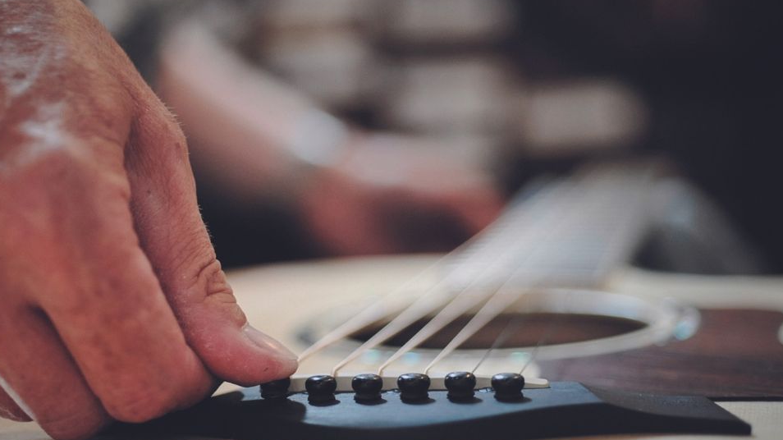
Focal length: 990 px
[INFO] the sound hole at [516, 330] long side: 10.2 centimetres
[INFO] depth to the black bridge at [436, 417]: 21.3 centimetres
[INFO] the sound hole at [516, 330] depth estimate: 33.9 centimetres
